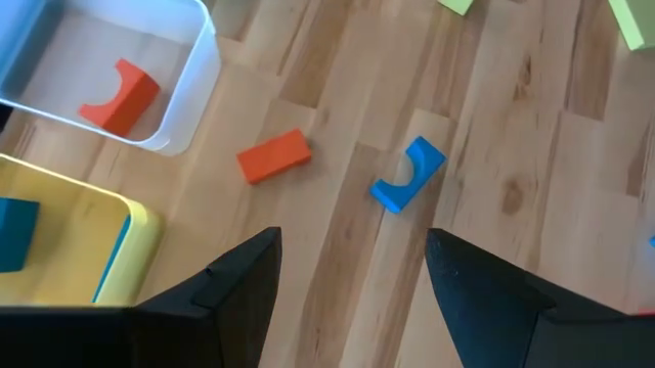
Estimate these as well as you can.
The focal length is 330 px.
Query: The red-orange arch near (119, 97) - up or down from the gripper axis in the wrist image?
Result: up
Query: If the gripper were to line up with the red-orange arch near (119, 97), would it shift left or right?
Result: left
Query: The blue arch near (418, 182) — left of the gripper or not? Yes or no?
Result: no
Query: Can you confirm the red-orange bar near (273, 154) lies to the right of the end effector? Yes or no?
Result: no
Query: Depth estimate for the red-orange arch near (119, 97), please. Round it.
Result: approx. 11 inches
Query: What's the approach distance from the fingertips to the blue arch near (418, 182)? Round it.
Result: approx. 6 inches
